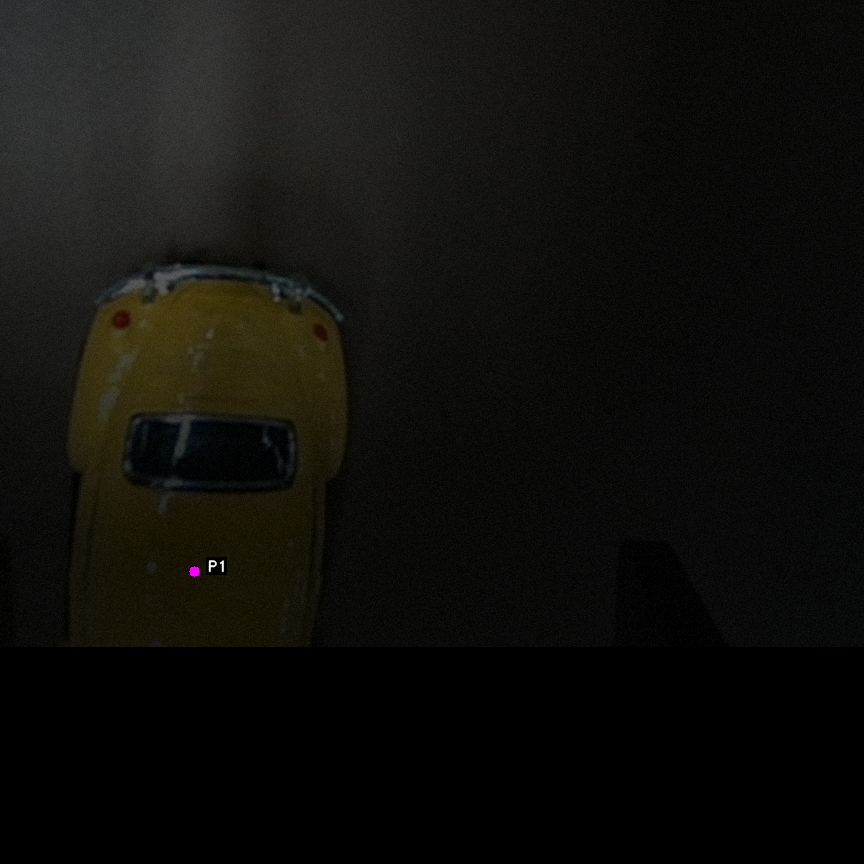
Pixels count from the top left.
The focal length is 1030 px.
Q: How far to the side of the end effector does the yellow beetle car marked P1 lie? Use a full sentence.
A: The left-right offset of the yellow beetle car marked P1 with respect to the end effector is 17 mm to the left.
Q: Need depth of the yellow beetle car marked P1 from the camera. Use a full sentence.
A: The estimated depth of the yellow beetle car marked P1 from the camera is 150 mm.
